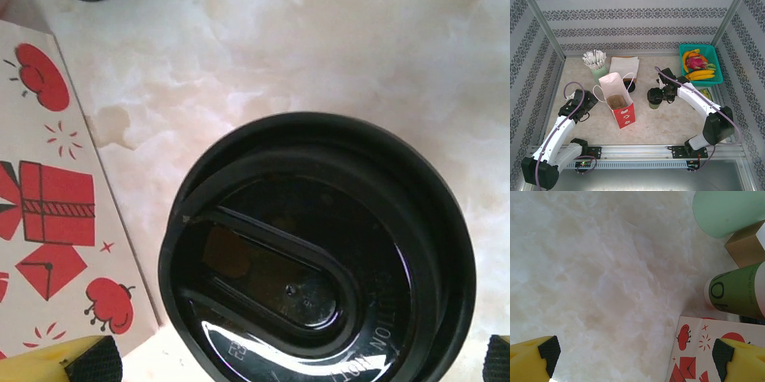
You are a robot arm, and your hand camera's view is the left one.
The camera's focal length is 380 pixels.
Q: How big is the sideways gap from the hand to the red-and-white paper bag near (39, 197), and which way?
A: 14.6 cm to the left
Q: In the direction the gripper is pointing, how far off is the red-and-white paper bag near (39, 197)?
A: 12.5 cm
